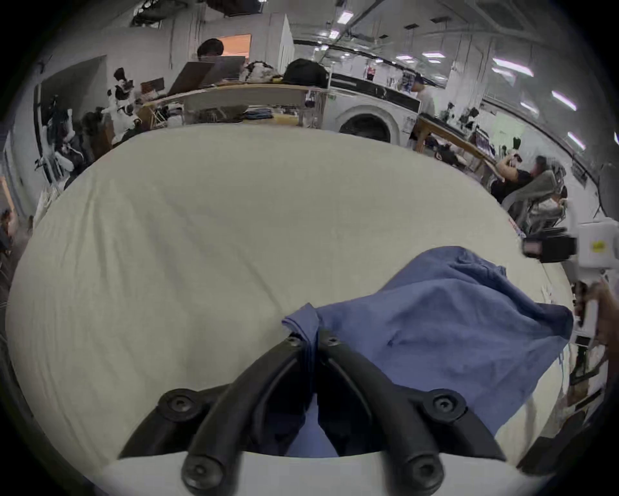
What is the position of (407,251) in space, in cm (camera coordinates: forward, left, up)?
(24.2, -14.2, -0.4)

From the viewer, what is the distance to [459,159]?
8.970ft

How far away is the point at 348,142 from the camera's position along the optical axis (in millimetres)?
584

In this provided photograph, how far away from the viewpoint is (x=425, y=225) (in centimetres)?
29.5

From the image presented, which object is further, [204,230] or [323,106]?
[323,106]

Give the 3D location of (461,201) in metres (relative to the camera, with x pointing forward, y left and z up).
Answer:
(0.440, -0.482, 0.150)

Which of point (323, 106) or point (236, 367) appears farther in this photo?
point (323, 106)

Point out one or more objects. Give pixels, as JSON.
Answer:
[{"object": "shirt", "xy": [436, 321]}]

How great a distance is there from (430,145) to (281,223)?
5354 millimetres

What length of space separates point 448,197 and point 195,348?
0.64m

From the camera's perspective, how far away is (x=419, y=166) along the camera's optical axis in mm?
565

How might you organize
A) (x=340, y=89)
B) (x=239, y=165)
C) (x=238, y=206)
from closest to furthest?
(x=238, y=206) < (x=239, y=165) < (x=340, y=89)

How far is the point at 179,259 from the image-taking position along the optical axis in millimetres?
177

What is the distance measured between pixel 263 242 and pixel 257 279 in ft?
0.17

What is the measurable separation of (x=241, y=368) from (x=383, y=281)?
17.3cm

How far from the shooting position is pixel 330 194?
30.4 centimetres

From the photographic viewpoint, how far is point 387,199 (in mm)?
329

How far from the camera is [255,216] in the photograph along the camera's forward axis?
0.24 m
